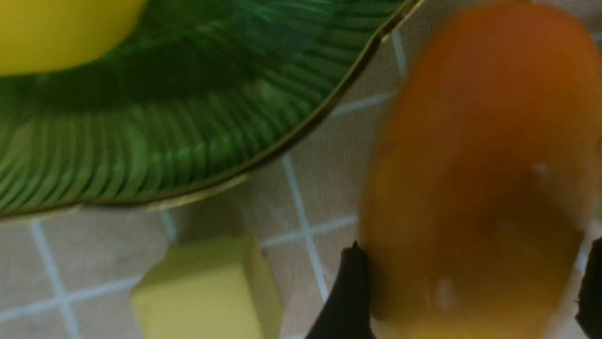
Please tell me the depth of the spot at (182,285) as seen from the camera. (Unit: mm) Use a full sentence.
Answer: The spot at (182,285) appears at a camera distance of 136 mm.
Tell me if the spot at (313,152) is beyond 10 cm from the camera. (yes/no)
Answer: Yes
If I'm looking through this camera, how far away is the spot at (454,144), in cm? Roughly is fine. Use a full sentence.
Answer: The estimated depth of the spot at (454,144) from the camera is 10 cm.
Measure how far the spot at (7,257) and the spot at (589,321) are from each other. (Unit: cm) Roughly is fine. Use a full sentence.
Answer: The distance of the spot at (7,257) from the spot at (589,321) is about 20 cm.
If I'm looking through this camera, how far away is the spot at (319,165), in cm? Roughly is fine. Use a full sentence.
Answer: From where the picture was taken, the spot at (319,165) is about 17 cm away.
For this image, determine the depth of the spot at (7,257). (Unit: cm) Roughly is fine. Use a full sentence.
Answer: Seen from the camera, the spot at (7,257) lies at a depth of 17 cm.
